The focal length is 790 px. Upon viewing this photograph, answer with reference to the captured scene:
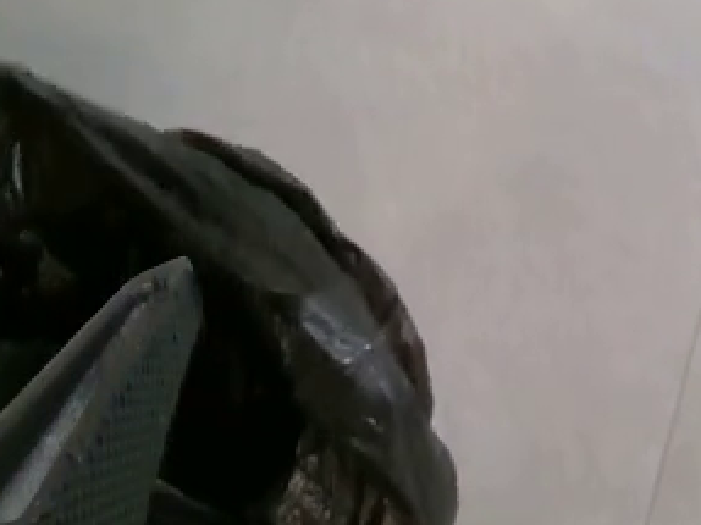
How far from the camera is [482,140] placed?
55.8 cm

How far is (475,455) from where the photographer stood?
52.2cm

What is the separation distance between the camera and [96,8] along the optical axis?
0.678 m

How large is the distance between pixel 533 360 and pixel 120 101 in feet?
1.244

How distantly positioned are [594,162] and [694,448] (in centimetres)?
20.3

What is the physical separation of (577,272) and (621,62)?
15.1 cm

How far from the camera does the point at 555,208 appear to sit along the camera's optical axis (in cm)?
53.5

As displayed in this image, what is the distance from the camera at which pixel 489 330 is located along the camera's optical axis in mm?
533

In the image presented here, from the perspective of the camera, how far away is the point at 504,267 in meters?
0.538

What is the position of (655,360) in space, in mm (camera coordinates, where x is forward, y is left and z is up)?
(499, -202, -64)

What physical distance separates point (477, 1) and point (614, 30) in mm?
101

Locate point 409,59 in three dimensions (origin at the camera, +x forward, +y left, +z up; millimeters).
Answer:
(585, -45, 147)

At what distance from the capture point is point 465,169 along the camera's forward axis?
55.8cm

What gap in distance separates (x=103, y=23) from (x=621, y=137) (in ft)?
1.374

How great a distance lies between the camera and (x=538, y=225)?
1.759ft

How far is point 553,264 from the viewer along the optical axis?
529mm

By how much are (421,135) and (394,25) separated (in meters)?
0.087

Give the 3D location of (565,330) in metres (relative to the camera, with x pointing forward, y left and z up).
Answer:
(0.519, -0.146, -0.046)
